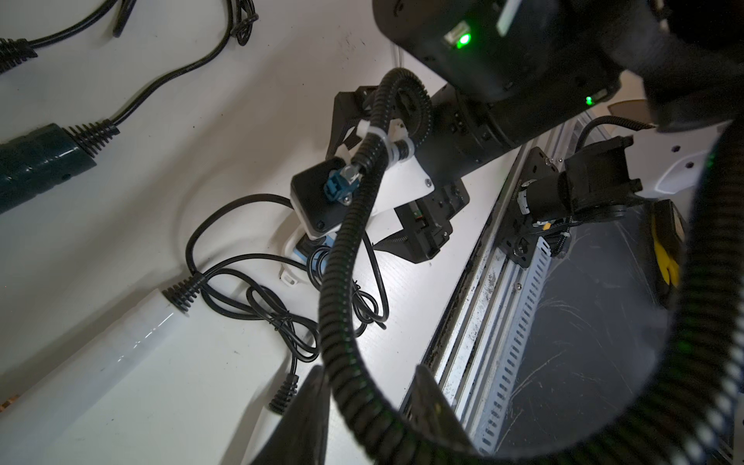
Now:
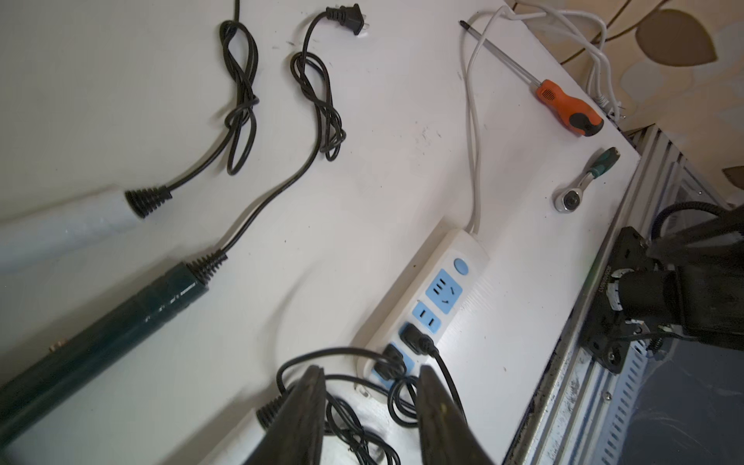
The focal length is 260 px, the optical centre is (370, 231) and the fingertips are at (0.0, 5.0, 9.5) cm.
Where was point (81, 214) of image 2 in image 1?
out of view
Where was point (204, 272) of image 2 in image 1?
[88, 142]
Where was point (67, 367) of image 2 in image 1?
out of view
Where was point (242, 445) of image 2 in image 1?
[143, 318]
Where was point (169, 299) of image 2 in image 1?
[38, 160]
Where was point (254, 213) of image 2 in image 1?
[151, 88]
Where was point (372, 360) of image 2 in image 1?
[294, 238]
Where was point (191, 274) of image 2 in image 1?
[70, 138]
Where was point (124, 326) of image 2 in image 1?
out of view
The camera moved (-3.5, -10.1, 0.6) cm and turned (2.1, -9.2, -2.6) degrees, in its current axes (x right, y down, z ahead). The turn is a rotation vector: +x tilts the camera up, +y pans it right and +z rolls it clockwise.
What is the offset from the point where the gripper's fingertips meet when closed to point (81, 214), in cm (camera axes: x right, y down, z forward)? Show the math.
Same point in image 1: out of view, so can't triangulate
Estimated depth: about 20.3 cm
Right of the camera: about -22.7 cm
Down from the camera: about -1.2 cm
Offset = (right, down, depth) - fingertips = (-22.7, -1.2, 20.3) - (0.0, 5.0, 9.5) = (-22.7, -6.2, 10.8) cm
Would closing now pinch that exact spot? no
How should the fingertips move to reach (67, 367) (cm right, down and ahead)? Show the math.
Same point in image 1: out of view, so can't triangulate
Estimated depth: about 18.6 cm
Right of the camera: about -21.8 cm
Down from the camera: about 9.2 cm
Offset = (right, down, depth) - fingertips = (-21.8, 9.2, 18.6) - (0.0, 5.0, 9.5) = (-21.8, 4.2, 9.1) cm
Would closing now pinch that exact spot? no
